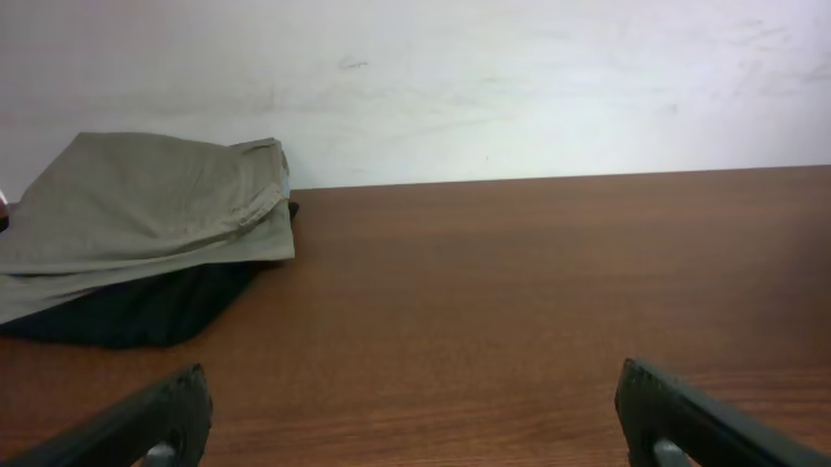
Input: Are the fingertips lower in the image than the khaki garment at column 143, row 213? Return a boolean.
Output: true
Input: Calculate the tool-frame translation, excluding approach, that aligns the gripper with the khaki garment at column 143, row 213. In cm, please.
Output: left 28.4 cm, down 10.0 cm
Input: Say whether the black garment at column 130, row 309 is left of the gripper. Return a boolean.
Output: true
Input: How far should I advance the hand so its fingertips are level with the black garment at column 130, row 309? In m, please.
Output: approximately 0.230 m
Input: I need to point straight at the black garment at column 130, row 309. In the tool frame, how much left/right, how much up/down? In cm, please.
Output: left 25.1 cm, down 14.9 cm
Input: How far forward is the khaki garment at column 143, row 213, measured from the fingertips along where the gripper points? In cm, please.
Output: approximately 32.9 cm
